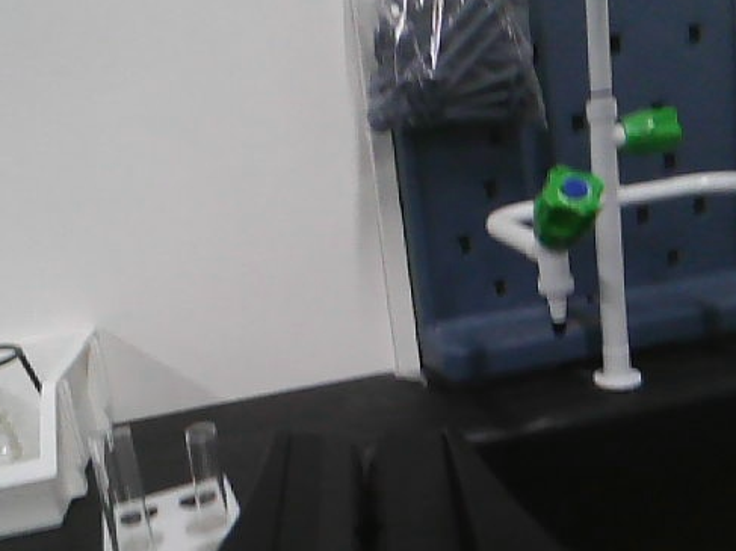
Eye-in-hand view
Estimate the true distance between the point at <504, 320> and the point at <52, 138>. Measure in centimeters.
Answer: 50.5 centimeters
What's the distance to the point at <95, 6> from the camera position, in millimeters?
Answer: 737 millimeters
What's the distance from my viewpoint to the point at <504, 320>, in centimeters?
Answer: 82.5 centimeters
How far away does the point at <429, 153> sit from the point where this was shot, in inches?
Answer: 31.3 inches
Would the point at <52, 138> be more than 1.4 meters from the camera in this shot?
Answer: no
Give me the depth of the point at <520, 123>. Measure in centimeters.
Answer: 75.6 centimeters
